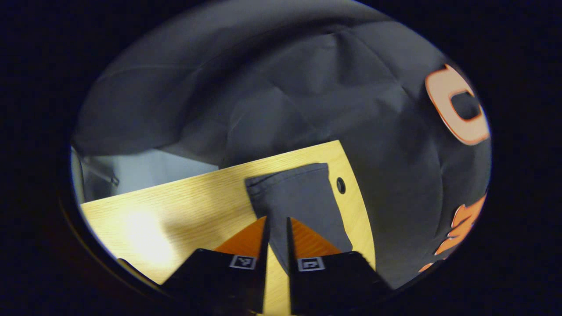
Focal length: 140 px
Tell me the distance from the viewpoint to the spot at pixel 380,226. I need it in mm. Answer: 411 millimetres
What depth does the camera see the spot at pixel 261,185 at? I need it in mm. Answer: 217 millimetres
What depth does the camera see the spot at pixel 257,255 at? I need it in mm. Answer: 75 millimetres
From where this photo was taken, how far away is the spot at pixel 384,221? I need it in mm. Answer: 397 millimetres
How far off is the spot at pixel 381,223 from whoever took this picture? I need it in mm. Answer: 407 millimetres
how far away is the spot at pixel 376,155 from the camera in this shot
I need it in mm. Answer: 404 millimetres
